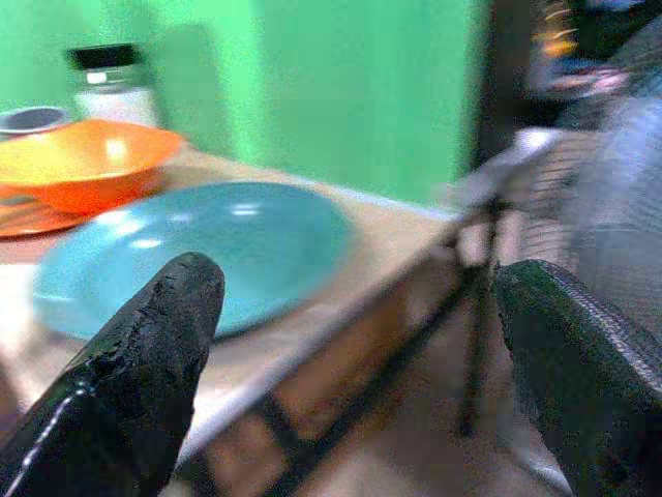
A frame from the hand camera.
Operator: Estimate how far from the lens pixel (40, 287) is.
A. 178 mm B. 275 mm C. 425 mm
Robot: B
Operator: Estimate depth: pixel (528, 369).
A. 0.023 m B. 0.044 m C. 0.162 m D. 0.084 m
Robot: D
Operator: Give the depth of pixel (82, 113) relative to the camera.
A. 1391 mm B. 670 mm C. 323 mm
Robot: B
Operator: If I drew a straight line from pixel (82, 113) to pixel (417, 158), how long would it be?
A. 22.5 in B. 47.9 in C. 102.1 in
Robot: A
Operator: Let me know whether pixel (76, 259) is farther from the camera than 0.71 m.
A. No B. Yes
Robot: A
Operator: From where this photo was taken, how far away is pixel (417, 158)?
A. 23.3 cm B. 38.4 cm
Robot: B
